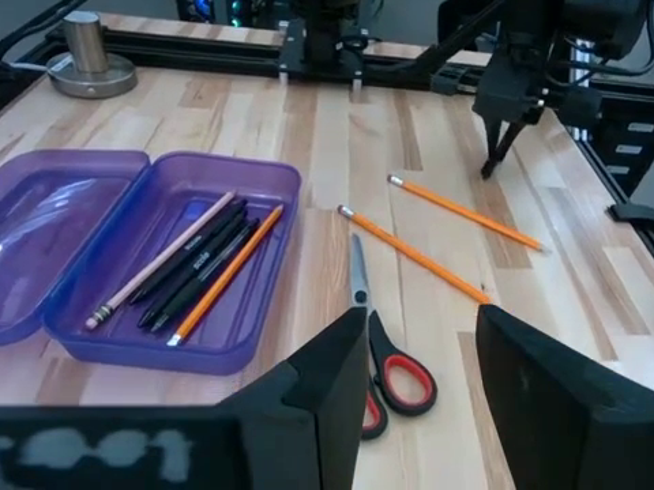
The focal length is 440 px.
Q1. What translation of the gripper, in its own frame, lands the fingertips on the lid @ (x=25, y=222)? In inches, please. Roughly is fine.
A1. Left 13 in, then down 2 in, then forward 11 in.

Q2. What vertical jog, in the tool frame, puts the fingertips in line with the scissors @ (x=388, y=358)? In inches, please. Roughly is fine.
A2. Down 5 in.

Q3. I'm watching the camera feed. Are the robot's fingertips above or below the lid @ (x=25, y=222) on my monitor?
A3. Below.

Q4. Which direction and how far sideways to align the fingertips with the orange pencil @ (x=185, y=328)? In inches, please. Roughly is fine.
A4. Left 6 in.

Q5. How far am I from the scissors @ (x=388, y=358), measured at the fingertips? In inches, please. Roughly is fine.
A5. 9 in.

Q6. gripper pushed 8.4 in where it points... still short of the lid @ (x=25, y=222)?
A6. Yes.

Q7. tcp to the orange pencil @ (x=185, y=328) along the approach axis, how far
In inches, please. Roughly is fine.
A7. 7 in.

